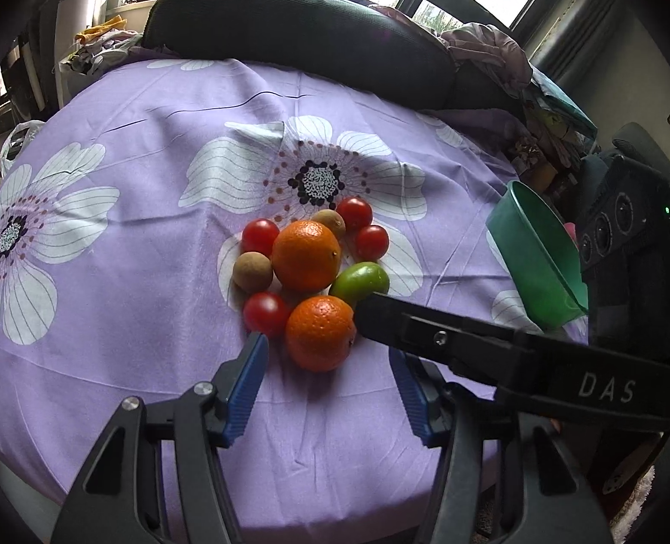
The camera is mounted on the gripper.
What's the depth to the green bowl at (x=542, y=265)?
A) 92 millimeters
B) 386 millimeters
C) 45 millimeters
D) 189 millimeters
D
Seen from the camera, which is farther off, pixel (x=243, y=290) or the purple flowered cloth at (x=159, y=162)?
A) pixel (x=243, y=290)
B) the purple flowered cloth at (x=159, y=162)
B
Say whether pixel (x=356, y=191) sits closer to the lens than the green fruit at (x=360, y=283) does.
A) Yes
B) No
B
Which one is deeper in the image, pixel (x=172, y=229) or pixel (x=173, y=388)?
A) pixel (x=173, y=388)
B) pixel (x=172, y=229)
B
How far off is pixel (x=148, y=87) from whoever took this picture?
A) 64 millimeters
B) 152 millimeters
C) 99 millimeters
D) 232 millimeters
D
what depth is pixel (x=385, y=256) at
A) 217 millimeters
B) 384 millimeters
A
